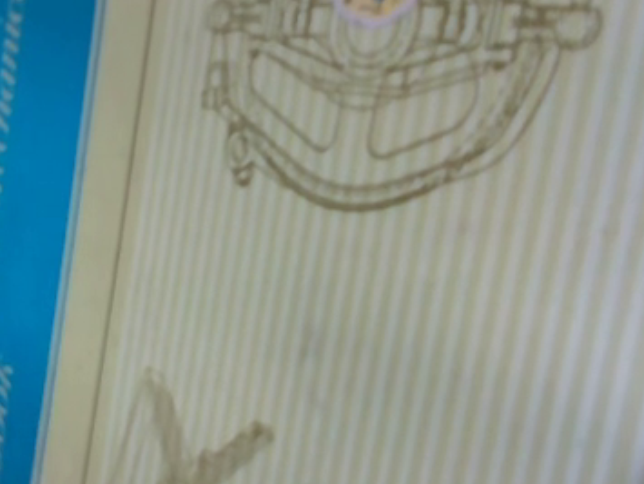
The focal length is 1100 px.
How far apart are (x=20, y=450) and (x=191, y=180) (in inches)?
2.62

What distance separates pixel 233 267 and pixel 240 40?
35 mm

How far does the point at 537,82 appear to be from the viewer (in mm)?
145

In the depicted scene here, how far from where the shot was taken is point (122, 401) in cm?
18.7

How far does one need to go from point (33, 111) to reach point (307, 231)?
67 mm

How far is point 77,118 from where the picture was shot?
0.638 ft

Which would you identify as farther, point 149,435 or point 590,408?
point 149,435

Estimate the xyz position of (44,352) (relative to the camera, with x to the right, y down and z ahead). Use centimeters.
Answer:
(-5.1, 2.0, 20.0)

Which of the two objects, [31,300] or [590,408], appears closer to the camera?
[590,408]

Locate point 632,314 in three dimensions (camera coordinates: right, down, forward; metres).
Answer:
(0.037, 0.009, 0.135)

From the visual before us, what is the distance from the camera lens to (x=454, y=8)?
0.15 metres

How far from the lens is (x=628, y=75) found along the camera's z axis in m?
0.14

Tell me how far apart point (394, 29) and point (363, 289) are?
0.120ft

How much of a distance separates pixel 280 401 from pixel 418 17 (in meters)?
0.06

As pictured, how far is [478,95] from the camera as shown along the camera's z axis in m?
0.15

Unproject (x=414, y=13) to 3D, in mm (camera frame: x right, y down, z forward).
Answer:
(13, -31, 157)

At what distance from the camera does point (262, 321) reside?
0.554 ft

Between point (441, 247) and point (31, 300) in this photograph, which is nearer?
point (441, 247)

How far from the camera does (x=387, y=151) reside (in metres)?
0.16

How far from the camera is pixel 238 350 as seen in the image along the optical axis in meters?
0.17

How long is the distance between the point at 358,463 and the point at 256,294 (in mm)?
31
